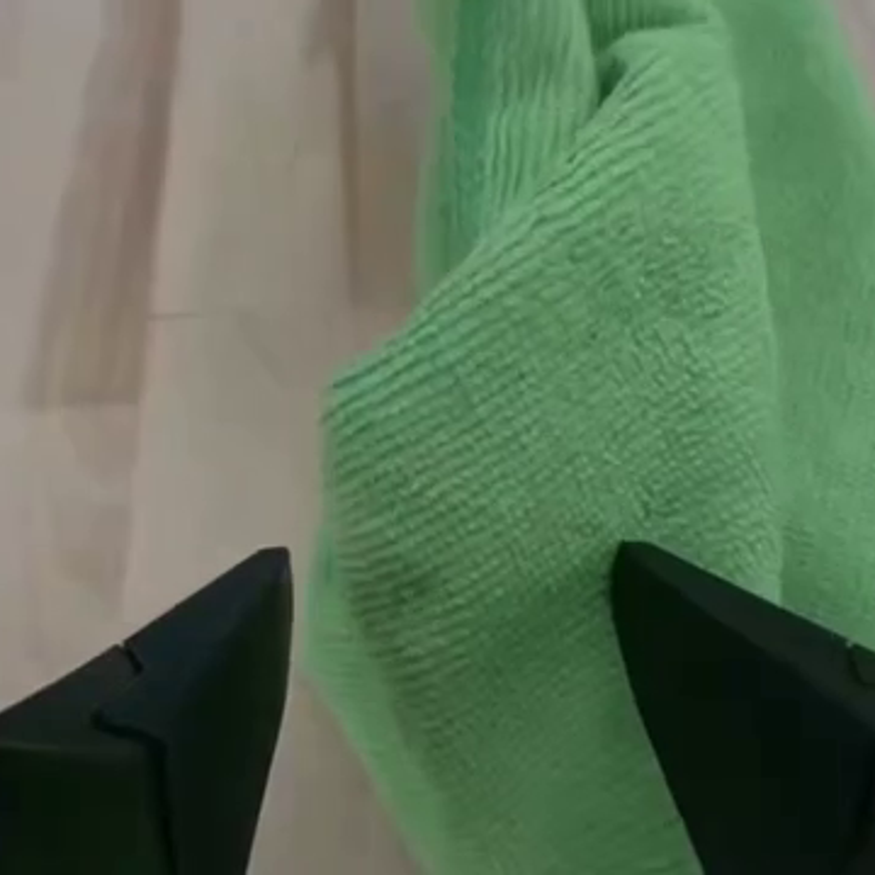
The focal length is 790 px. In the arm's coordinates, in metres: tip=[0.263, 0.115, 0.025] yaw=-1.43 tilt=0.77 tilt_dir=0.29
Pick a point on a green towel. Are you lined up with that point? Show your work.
Green towel: at (698, 368)
Spot straight below the gripper: (451, 575)
Error right in the picture: about 0.035 m
Error up in the picture: about 0.025 m
Picture right, in the arm's axes = (cos(yaw), sin(yaw)) = (cos(-1.43), sin(-1.43)) = (0.140, -0.990)
Picture up, in the arm's axes = (-sin(yaw), cos(yaw)) = (0.990, 0.140)
Move = error right * picture right + error up * picture up = 0.035 * (0.140, -0.990) + 0.025 * (0.990, 0.140) = (0.030, -0.031) m
Target = tip + move = (0.263, 0.115) + (0.030, -0.031) = (0.293, 0.084) m
Length of the move = sqrt(0.030^2 + (-0.031)^2) = 0.043 m
Lined up (within 0.02 m)? 0.043 >= 0.02, so no
